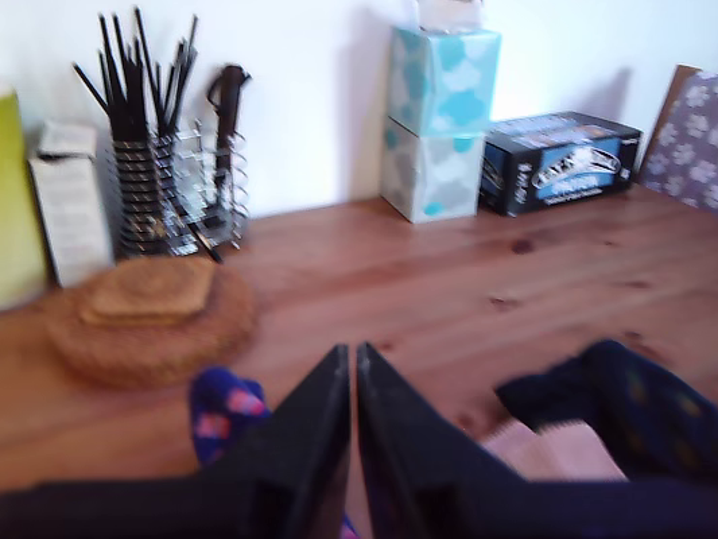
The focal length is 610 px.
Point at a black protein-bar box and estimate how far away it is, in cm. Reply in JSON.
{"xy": [548, 159], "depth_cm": 82.3}
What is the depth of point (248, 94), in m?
0.754
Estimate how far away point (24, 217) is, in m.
0.618
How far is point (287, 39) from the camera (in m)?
0.744
